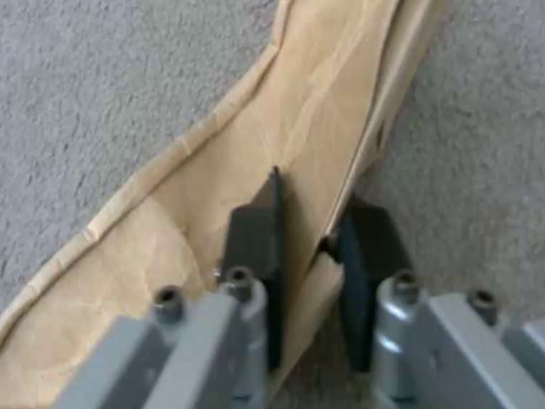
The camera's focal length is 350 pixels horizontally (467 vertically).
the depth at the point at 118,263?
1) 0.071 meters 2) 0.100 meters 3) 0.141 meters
3) 0.141 meters

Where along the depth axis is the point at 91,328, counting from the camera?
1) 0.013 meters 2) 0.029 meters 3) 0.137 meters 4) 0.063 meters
3) 0.137 meters

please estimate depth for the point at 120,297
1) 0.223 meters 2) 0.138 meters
2) 0.138 meters

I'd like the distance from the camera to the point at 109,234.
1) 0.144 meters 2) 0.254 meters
1) 0.144 meters

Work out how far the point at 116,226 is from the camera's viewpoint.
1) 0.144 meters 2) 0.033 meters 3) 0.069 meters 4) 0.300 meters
1) 0.144 meters

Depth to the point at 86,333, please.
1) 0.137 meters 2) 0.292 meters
1) 0.137 meters

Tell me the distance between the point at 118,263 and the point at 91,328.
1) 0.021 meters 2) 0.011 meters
1) 0.021 meters

